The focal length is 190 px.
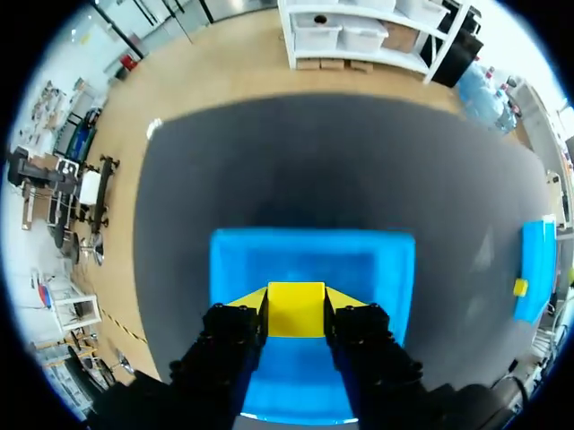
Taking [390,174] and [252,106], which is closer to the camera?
[390,174]

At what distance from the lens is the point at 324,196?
0.22m

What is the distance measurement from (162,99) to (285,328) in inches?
79.08

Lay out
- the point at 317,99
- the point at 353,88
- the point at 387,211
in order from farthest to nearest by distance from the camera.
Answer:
1. the point at 353,88
2. the point at 317,99
3. the point at 387,211

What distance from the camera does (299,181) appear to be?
8.73 inches

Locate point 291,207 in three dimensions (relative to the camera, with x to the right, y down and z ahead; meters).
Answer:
(-0.004, -0.013, 0.219)

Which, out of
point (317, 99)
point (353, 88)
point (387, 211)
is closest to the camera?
point (387, 211)

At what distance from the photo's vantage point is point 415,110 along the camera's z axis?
220 mm

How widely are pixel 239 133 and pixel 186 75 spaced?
1822 mm

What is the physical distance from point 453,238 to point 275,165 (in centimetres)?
26.3

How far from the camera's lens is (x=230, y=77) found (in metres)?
1.12

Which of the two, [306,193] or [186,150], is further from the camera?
[186,150]

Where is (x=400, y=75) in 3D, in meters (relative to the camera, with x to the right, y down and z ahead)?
(0.832, -1.138, 0.997)

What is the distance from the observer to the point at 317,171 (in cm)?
22.1

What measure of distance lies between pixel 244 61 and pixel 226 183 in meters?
1.60

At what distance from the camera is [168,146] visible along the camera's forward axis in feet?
0.81

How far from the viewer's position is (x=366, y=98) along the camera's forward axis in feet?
0.75

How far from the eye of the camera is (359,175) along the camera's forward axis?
0.22m

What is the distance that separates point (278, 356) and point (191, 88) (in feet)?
6.00

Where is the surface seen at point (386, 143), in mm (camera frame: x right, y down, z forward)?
(121, -100, 217)

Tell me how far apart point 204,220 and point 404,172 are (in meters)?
0.27

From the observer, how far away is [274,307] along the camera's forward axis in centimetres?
10.1

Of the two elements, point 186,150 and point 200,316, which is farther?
point 186,150
